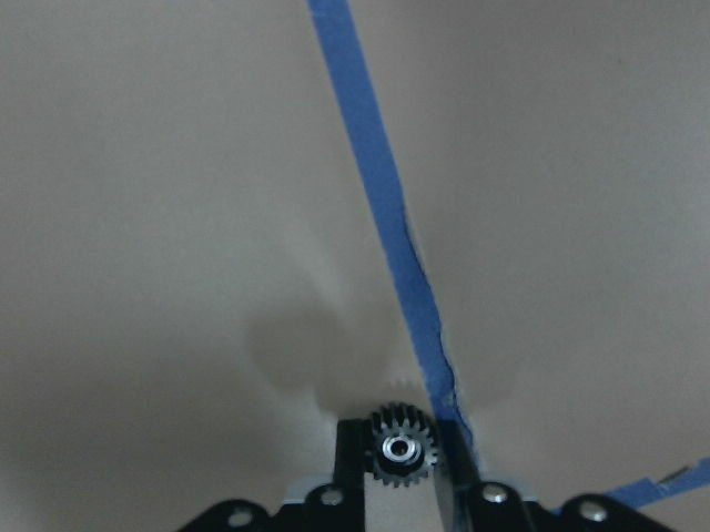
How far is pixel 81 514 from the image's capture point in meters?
0.156

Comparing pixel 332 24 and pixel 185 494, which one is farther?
pixel 185 494

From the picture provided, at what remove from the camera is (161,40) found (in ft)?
0.429

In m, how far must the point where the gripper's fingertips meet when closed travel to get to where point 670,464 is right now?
0.087

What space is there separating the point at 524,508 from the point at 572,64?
0.111 meters

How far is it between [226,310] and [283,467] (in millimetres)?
51

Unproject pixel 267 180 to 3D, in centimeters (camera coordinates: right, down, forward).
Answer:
(-2.4, -2.4, 13.9)

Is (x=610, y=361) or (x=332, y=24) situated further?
(x=610, y=361)

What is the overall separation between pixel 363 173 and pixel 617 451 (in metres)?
0.117

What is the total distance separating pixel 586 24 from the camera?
135mm

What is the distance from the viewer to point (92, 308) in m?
0.143

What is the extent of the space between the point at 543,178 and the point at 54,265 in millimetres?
136

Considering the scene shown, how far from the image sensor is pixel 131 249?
14.1cm

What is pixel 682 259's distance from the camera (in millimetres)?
150

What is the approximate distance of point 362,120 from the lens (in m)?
0.137

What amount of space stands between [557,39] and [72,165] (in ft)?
0.434

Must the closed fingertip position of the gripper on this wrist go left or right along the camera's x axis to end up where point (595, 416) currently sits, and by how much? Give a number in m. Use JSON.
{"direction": "right", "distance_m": 0.060}

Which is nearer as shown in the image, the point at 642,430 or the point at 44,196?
the point at 44,196

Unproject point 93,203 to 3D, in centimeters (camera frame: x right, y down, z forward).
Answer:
(-7.1, -1.7, 13.8)

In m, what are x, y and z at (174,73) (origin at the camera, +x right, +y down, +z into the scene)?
(-0.047, -0.050, 0.133)

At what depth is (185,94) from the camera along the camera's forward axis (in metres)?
0.134

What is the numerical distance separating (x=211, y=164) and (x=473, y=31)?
0.077 m

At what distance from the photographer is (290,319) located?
0.147 metres

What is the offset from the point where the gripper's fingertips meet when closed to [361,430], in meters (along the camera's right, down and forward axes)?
(-0.012, -0.010, -0.011)
